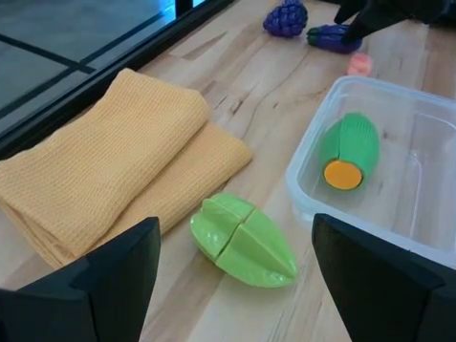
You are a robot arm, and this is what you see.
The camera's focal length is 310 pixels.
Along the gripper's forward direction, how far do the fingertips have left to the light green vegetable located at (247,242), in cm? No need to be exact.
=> Approximately 8 cm.
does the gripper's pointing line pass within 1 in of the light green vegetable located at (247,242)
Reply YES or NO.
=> NO
